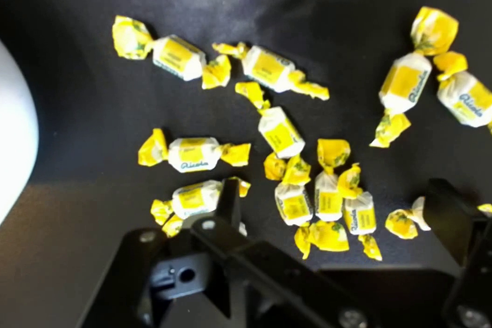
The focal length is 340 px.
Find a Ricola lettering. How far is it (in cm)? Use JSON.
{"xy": [416, 90], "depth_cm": 14.7}
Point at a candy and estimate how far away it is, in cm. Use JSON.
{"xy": [464, 95], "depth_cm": 14.7}
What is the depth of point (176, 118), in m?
0.177
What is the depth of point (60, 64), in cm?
17.1
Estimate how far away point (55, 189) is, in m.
0.200
